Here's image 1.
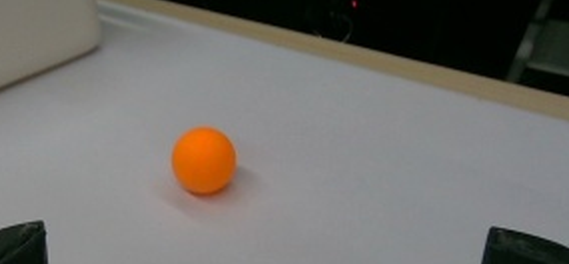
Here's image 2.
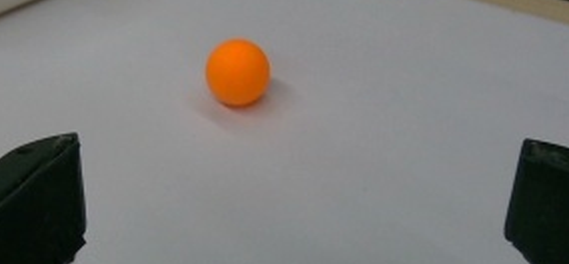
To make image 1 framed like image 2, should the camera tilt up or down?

down

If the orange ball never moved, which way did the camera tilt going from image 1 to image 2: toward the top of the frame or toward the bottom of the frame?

toward the bottom of the frame

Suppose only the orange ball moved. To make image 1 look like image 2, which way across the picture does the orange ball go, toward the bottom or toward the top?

toward the top

